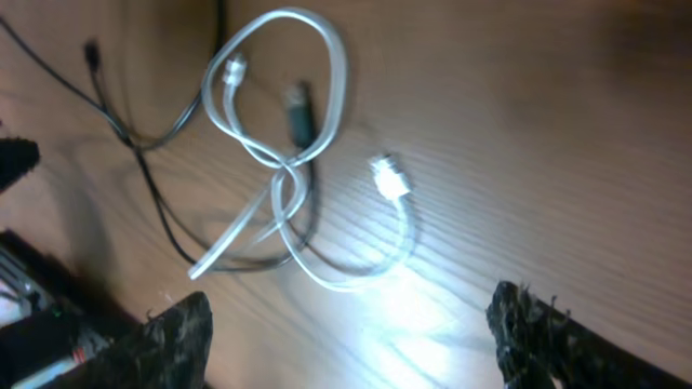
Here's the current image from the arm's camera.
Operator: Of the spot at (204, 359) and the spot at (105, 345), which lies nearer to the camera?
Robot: the spot at (204, 359)
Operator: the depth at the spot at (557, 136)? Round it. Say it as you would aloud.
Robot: seven inches
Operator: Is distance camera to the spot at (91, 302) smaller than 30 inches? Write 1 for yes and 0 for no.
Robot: 1
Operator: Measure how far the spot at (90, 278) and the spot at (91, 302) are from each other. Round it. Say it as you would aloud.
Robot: one inch
